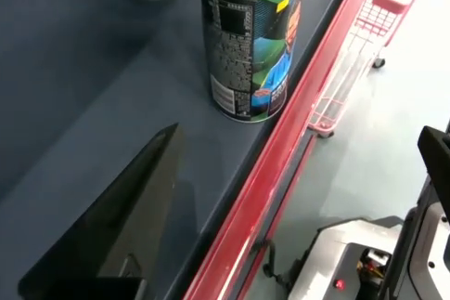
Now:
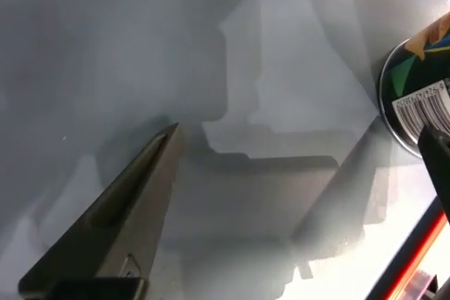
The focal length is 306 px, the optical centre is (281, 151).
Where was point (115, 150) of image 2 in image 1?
[82, 128]
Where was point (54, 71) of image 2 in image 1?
[47, 98]
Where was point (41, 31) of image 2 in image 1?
[39, 82]
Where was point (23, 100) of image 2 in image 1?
[31, 114]
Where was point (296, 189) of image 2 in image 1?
[186, 127]
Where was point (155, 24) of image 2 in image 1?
[99, 68]
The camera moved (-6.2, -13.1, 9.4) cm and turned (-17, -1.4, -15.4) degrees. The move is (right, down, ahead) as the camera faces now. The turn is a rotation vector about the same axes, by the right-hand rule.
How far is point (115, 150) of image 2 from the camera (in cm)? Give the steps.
In image 1: (82, 128)
Lens distortion: small
With the camera's turn undone = (82, 128) rotated by (17, 1.4, 15.4) degrees = (101, -24)
Disparity in y = -24 - 150 = -174 px
Pixels from centre = -24 - 151 = -175 px
Depth = (focal length × move down - pixels from centre × move ahead) / disparity = (306 × (-13.1) - (-175) × 9.4) / (-174) = (-4008.6 - (-1645)) / (-174) = -2363.6 / (-174) = 13.6 cm
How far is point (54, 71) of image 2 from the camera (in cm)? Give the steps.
In image 1: (47, 98)
Lens distortion: small
With the camera's turn undone = (47, 98) rotated by (17, 1.4, 15.4) degrees = (66, -71)
Disparity in y = -71 - 71 = -142 px
Pixels from centre = -71 - 151 = -222 px
Depth = (focal length × move down - pixels from centre × move ahead) / disparity = (306 × (-13.1) - (-222) × 9.4) / (-142) = (-4008.6 - (-2086.8)) / (-142) = -1921.8 / (-142) = 13.5 cm
